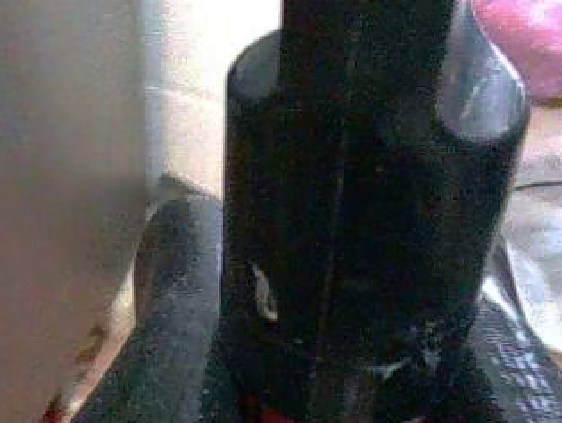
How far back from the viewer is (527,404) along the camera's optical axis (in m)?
0.06

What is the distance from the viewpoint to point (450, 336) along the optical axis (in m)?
0.07

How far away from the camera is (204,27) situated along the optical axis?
0.87 meters

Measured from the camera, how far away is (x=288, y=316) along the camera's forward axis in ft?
0.20

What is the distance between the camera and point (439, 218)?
0.184 ft

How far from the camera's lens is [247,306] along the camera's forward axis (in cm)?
6.5

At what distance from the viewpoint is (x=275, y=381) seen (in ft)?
0.22

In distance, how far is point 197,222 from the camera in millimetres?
94

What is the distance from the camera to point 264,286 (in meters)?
0.06

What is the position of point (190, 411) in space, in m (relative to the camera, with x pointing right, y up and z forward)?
(-0.008, -0.017, 0.063)

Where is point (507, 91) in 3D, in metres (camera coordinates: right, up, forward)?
(0.018, 0.010, 0.059)

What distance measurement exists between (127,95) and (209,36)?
5.33 inches

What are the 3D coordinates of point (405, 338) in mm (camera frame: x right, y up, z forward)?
(11, -11, 62)
